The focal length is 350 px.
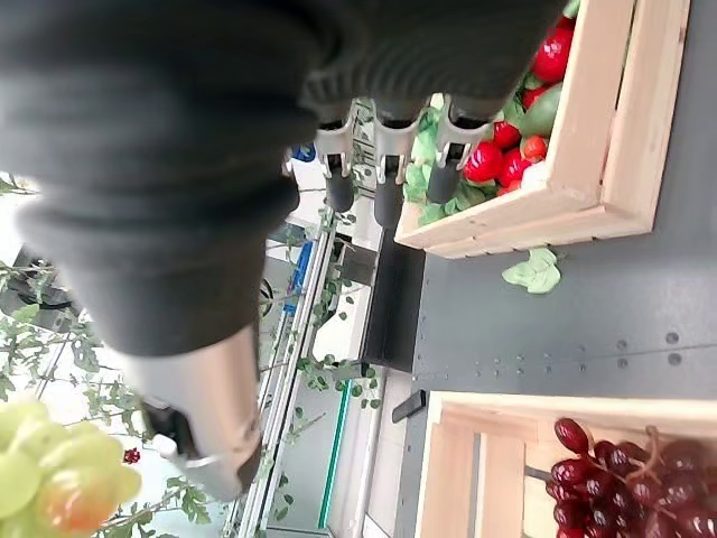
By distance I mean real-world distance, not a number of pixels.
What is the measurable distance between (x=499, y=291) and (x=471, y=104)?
47.0 cm

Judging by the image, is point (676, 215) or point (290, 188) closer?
point (290, 188)

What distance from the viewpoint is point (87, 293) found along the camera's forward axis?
6.0 centimetres

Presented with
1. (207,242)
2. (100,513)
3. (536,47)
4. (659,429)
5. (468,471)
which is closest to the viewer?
(207,242)

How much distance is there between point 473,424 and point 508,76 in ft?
1.20

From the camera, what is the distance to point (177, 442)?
0.07 metres

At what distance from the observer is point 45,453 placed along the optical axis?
0.440 ft

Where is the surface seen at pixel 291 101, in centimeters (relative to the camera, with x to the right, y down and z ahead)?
(-0.9, -3.3, 6.3)

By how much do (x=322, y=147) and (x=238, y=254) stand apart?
0.365ft

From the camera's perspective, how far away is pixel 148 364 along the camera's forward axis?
0.07 meters

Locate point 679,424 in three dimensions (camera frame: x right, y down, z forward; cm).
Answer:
(19.1, 7.8, 19.7)

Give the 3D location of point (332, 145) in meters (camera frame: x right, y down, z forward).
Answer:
(-0.005, -0.064, 0.159)

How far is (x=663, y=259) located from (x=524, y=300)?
0.548 ft

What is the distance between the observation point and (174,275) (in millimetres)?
60

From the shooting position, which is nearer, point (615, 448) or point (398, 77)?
point (398, 77)

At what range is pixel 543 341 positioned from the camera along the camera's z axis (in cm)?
42.6

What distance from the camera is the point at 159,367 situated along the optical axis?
0.07 meters

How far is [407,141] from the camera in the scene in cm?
15.8

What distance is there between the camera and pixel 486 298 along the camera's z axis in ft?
1.81

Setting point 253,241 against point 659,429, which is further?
point 659,429

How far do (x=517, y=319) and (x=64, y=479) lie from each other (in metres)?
0.49

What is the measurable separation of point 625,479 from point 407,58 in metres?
0.31

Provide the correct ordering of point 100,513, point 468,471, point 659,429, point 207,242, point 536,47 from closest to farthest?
point 207,242 → point 536,47 → point 100,513 → point 659,429 → point 468,471
